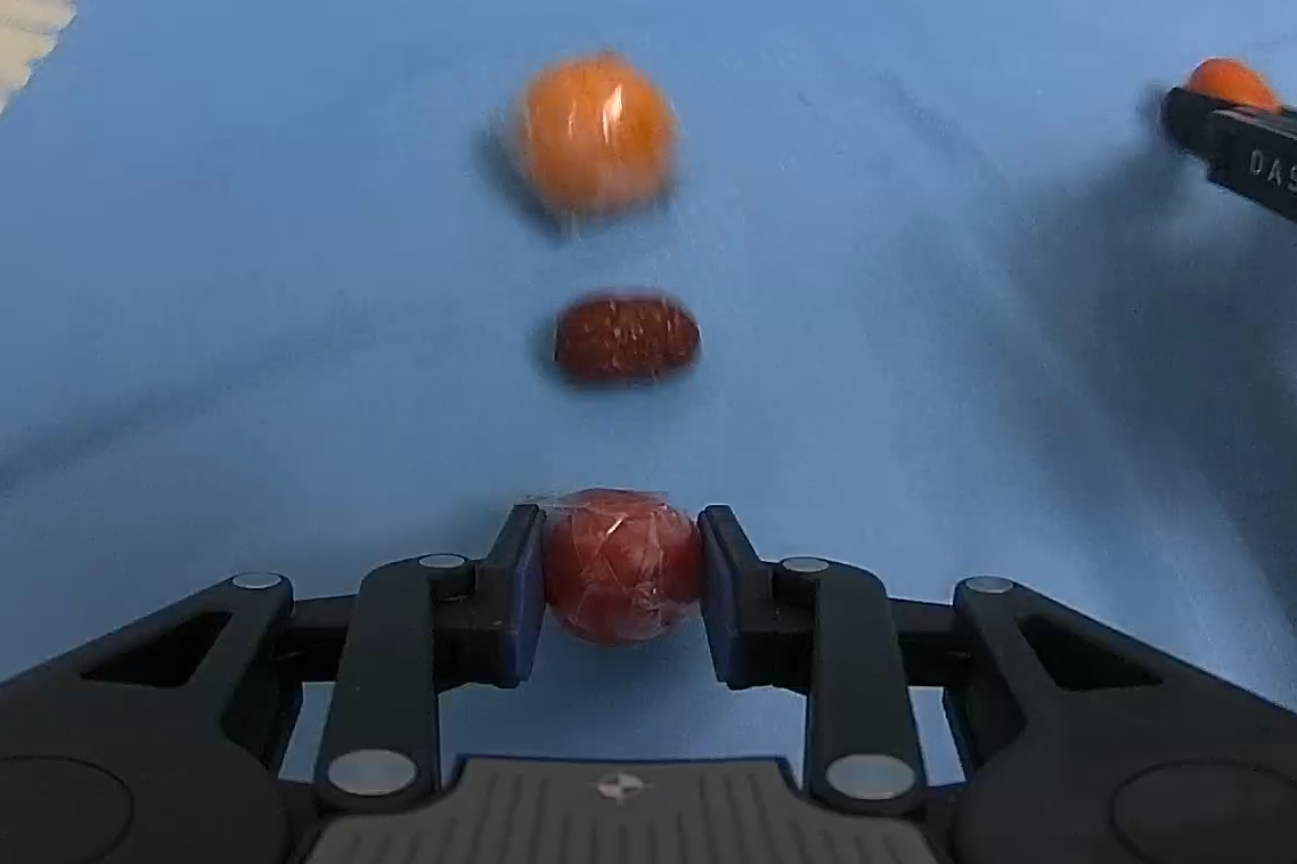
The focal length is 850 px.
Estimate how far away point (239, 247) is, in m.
0.205
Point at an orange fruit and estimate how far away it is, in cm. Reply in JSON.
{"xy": [597, 132], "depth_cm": 19.0}
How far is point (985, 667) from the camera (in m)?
0.078
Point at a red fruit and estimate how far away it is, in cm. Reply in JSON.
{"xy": [623, 559], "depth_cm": 12.7}
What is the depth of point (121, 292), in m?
0.197
